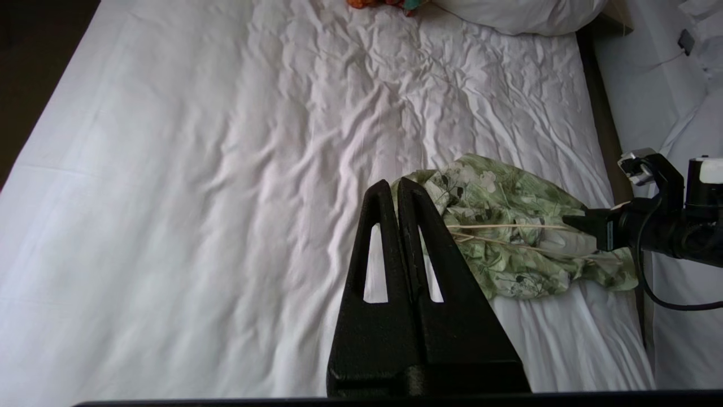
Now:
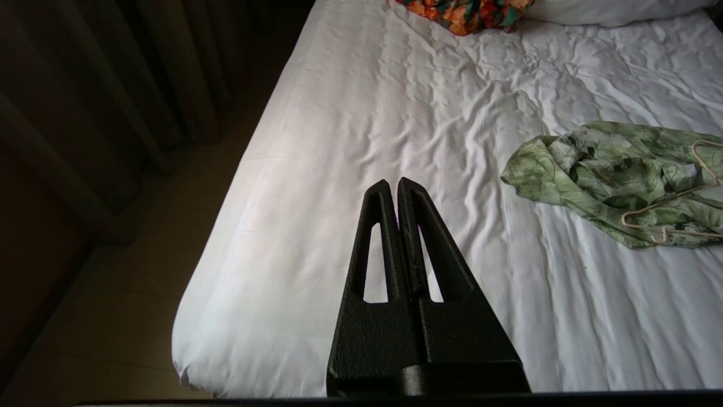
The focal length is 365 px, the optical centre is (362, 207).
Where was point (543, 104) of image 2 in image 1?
[426, 123]
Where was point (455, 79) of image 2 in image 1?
[340, 75]
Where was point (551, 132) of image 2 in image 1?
[429, 161]
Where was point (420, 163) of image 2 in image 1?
[283, 194]
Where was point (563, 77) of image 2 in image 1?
[451, 91]
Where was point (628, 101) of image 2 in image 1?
[501, 130]
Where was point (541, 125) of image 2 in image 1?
[421, 150]
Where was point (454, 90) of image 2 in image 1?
[336, 91]
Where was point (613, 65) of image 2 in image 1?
[496, 84]
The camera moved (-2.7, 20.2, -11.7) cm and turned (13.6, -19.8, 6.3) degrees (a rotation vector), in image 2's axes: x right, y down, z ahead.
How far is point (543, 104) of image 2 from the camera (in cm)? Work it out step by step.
Same point in image 1: (426, 123)
Lens distortion: small
Without the rotation = (426, 123) rotated by (-13.6, 19.8, -6.3) degrees = (560, 192)
Parallax in y = 192 - 104 = 88 px
Pixels from centre = 192 - 207 = -15 px
Depth = (focal length * move down - pixels from centre * move ahead) / parallax = (365 * 20.2 - (-15) * (-11.7)) / 88 = (7373 - 175.5) / 88 = 7197.5 / 88 = 81.8 cm
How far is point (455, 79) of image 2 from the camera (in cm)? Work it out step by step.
Same point in image 1: (340, 75)
Lens distortion: small
Without the rotation = (340, 75) rotated by (-13.6, 19.8, -6.3) degrees = (457, 161)
Parallax in y = 161 - 79 = 82 px
Pixels from centre = 161 - 207 = -46 px
Depth = (focal length * move down - pixels from centre * move ahead) / parallax = (365 * 20.2 - (-46) * (-11.7)) / 82 = (7373 - 538.2) / 82 = 6834.8 / 82 = 83.4 cm
